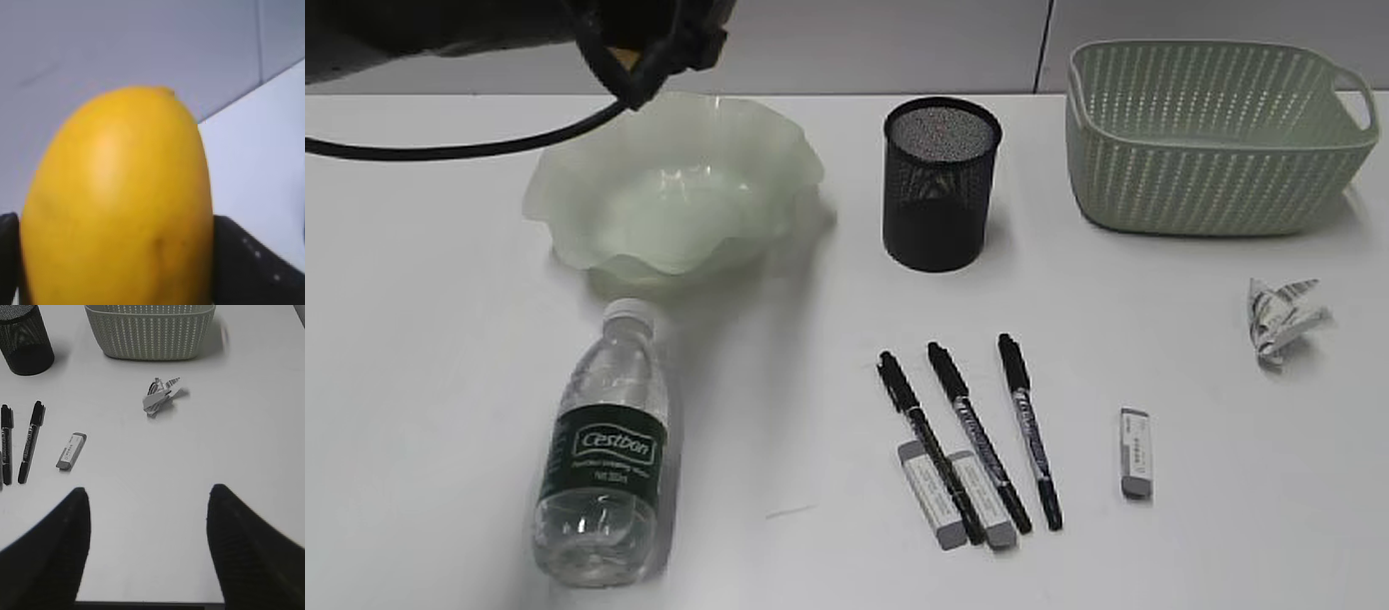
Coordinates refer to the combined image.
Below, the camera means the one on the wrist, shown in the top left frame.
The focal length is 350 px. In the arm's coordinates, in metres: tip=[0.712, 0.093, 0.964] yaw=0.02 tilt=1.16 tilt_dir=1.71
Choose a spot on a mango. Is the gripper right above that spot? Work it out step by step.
Mango: at (116, 216)
Spot straight below the gripper: (113, 250)
Offset right in the image: about 0.011 m
Offset up in the image: about -0.012 m (measured in the arm's xy plane; from this camera angle, the point appears above the landing spot)
Image right, in the arm's axes = (cos(yaw), sin(yaw)) = (cos(0.02), sin(0.02)) = (1.000, 0.020)
Image up, in the arm's axes = (-sin(yaw), cos(yaw)) = (-0.020, 1.000)
Move = offset right * image right + offset up * image up = 0.011 * (1.000, 0.020) + (-0.012) * (-0.020, 1.000) = (0.011, -0.012) m
Goal = tip + move = (0.712, 0.093) + (0.011, -0.012) = (0.723, 0.081) m
Distance to move = sqrt(0.011^2 + (-0.012)^2) = 0.016 m
Lined up (within 0.02 m)? 0.016 < 0.02, so yes
